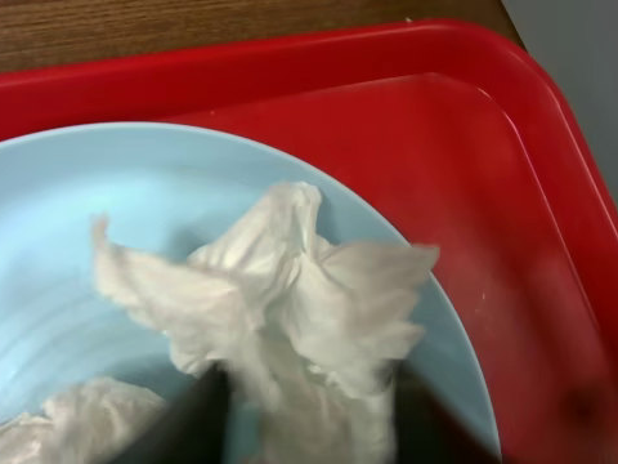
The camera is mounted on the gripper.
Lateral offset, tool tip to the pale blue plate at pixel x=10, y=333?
81 millimeters to the left or so.
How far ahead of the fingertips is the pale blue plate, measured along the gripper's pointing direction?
That'd be 18 millimeters.
